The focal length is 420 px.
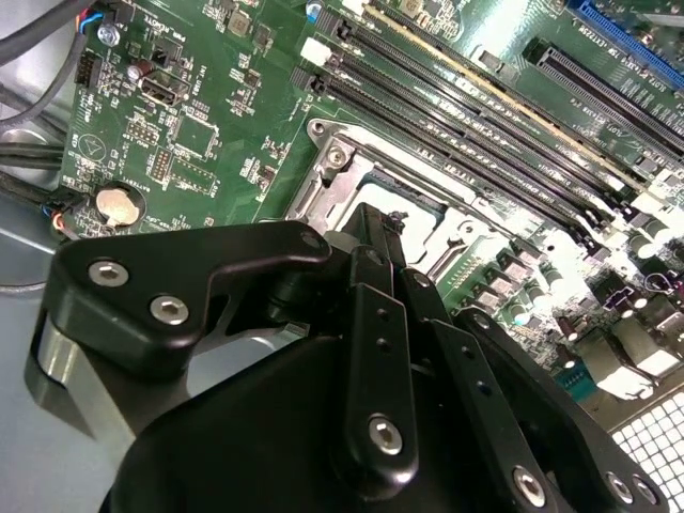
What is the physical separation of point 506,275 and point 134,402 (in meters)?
0.184

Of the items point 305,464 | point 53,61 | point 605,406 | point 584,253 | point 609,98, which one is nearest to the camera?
point 305,464

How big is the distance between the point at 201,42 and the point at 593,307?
22.9 cm

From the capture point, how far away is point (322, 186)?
0.615 feet

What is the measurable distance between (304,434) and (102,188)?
175 mm

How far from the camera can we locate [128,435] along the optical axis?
0.201 feet

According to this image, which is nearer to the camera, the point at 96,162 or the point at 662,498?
the point at 662,498

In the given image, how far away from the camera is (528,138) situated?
0.565 ft

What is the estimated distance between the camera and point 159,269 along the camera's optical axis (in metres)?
0.077

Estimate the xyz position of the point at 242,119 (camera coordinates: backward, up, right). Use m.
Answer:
(-0.178, 0.057, -0.042)

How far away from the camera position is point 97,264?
7.2cm

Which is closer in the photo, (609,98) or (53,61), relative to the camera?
(609,98)

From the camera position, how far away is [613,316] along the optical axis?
0.228 metres

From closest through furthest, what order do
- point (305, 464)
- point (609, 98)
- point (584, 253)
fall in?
point (305, 464) < point (609, 98) < point (584, 253)

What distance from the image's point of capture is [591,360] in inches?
8.91

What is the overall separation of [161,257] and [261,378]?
1.20 inches

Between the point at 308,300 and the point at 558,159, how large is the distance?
132 mm

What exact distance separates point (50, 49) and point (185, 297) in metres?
0.173

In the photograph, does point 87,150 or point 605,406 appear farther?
point 605,406

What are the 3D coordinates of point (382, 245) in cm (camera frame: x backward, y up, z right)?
(-13.5, 0.3, 1.3)

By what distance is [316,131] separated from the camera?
18.1 centimetres

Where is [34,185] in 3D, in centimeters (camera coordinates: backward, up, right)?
(-22.1, 3.6, -16.2)

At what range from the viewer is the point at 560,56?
15.0cm
